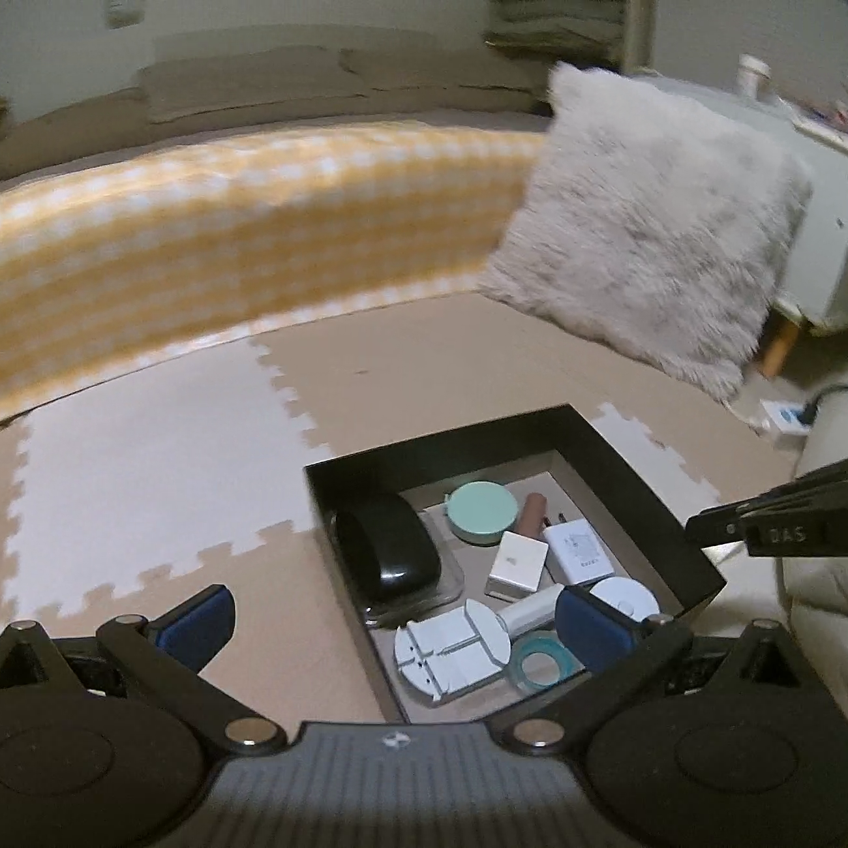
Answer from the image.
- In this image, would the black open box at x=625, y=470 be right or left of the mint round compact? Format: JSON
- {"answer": "right"}
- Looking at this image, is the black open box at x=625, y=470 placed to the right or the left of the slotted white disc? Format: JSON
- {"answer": "right"}
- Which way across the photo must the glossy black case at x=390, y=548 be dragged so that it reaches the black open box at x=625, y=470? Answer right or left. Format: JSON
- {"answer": "right"}
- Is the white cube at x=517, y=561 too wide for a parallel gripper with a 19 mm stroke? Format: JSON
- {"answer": true}
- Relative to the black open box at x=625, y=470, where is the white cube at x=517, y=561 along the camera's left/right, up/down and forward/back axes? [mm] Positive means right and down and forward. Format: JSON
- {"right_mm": -75, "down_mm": 57, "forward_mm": -2}
